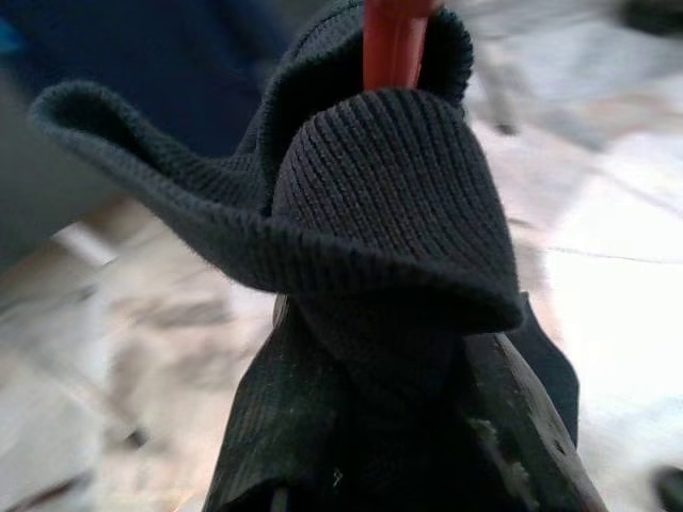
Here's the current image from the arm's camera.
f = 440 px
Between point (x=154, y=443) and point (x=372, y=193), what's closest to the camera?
Point (x=372, y=193).

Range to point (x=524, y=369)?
62 millimetres.

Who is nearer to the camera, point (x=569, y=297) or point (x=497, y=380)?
Point (x=497, y=380).

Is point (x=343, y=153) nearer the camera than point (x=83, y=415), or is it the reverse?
Point (x=343, y=153).

